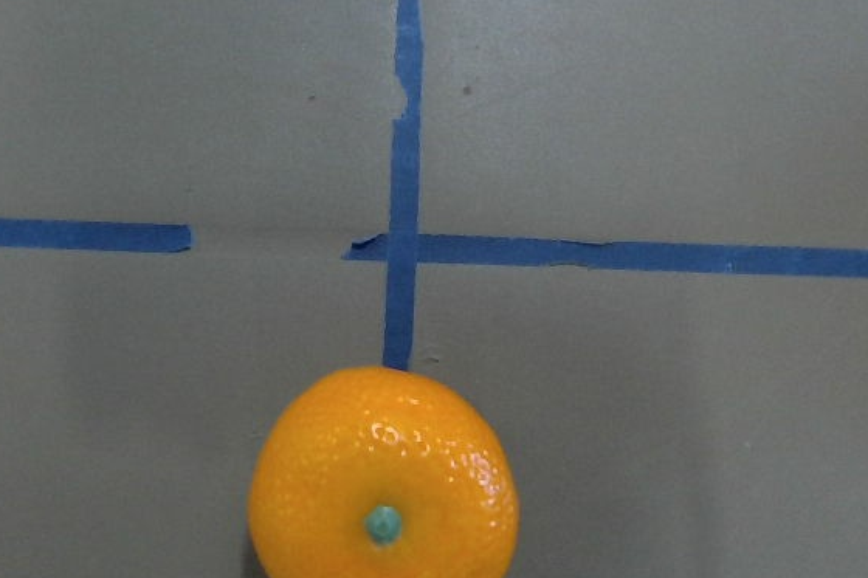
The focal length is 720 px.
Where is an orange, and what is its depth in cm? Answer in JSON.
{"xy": [385, 498], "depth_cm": 18.0}
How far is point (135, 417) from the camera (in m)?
0.24
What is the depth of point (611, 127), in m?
0.25
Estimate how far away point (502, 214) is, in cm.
24.7
